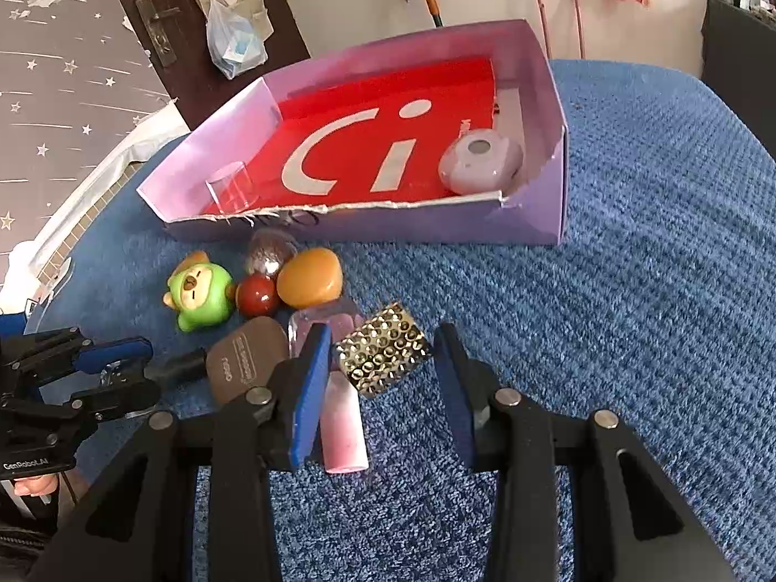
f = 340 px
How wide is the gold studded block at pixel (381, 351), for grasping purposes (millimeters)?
31 millimeters
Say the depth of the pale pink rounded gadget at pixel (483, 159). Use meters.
0.18 meters
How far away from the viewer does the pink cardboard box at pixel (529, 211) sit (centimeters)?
14 centimeters
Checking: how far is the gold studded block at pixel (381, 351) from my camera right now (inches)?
5 inches
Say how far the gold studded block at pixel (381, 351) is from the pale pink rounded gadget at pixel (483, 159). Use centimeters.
12 centimeters
